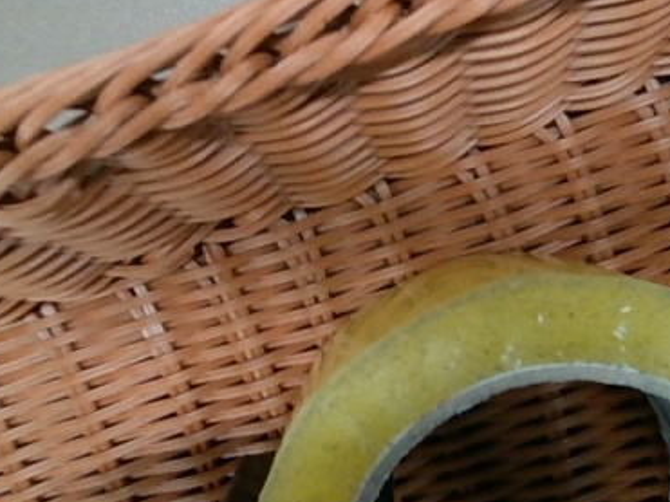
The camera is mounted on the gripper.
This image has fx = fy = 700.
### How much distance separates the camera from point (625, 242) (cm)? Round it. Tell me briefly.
The depth of point (625, 242) is 16 centimetres.

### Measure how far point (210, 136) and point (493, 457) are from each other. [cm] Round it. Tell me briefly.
From point (210, 136) to point (493, 457) it is 11 centimetres.

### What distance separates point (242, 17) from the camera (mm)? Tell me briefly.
Looking through the camera, point (242, 17) is about 98 millimetres away.

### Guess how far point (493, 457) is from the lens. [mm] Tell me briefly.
Point (493, 457) lies at roughly 172 millimetres from the camera.

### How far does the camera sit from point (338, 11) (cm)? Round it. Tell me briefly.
Looking through the camera, point (338, 11) is about 10 centimetres away.

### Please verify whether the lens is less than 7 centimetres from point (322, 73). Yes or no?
no

